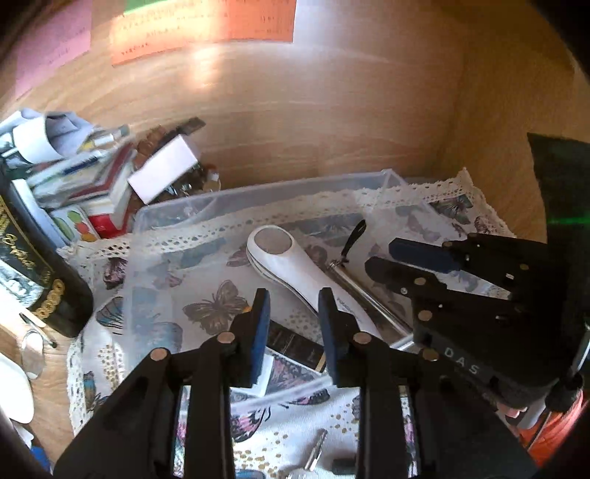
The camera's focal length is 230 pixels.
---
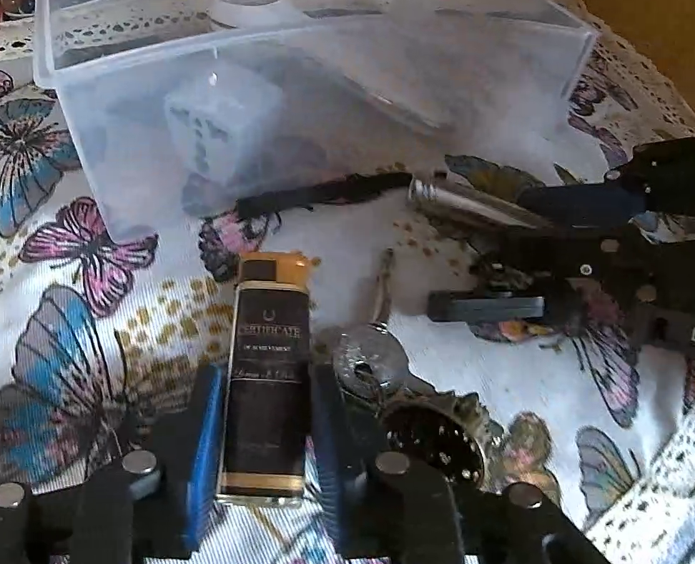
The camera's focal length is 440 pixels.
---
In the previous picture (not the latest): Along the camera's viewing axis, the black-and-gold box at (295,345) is 15 centimeters out.
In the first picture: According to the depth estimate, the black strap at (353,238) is 25 centimeters from the camera.
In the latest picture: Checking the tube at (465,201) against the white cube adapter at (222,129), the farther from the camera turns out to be the tube.
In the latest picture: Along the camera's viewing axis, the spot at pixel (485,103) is 19 centimeters out.
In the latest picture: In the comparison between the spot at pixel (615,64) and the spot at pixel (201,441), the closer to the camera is the spot at pixel (201,441).
